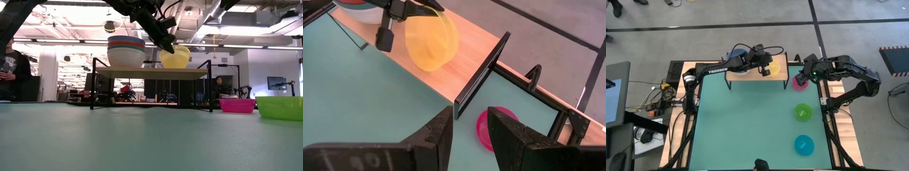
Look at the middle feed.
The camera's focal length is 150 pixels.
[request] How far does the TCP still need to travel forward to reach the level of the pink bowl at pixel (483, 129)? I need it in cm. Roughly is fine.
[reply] 27 centimetres from the fingertips.
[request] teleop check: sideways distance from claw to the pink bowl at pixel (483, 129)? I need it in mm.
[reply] Best guess: 66 millimetres right.
